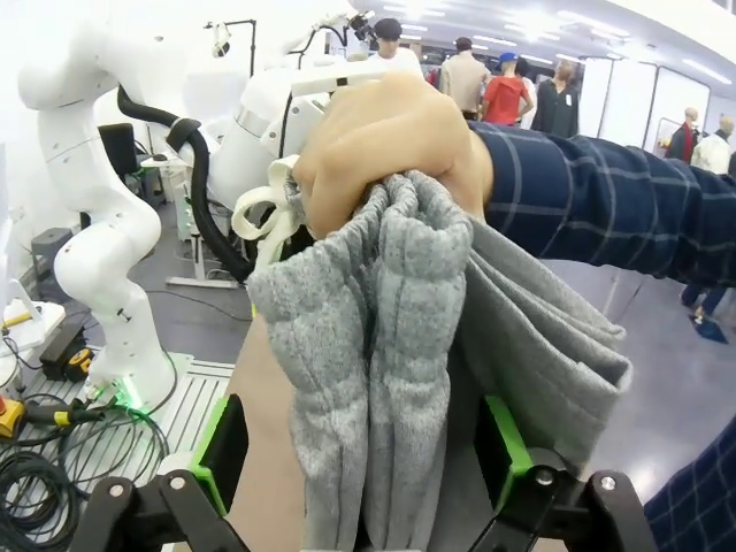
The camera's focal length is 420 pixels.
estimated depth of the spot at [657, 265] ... 28.7 cm
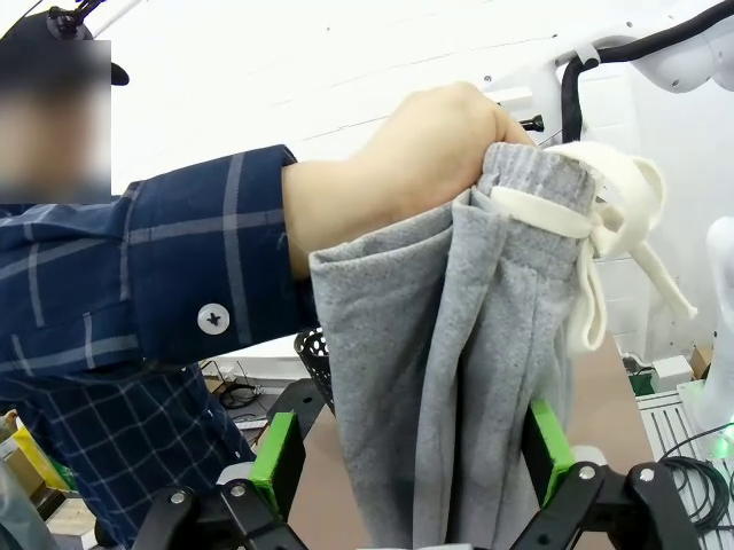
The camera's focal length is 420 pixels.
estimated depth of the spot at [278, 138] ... 174.4 cm
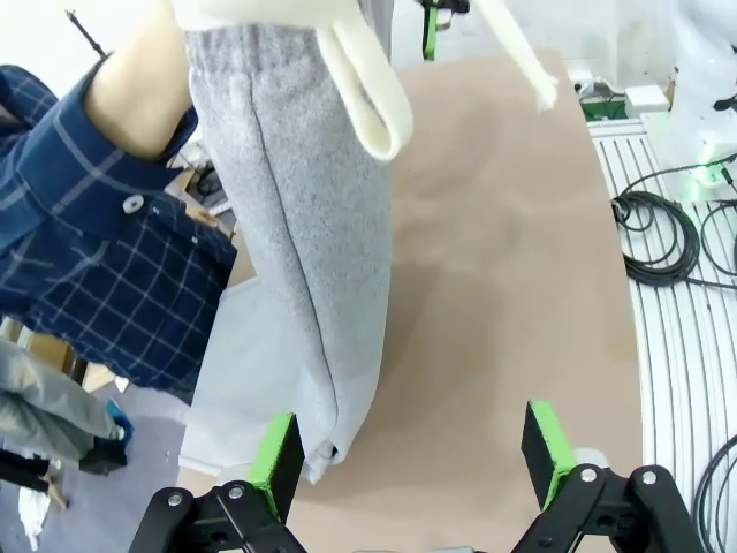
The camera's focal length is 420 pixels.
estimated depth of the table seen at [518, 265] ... 48.6 cm
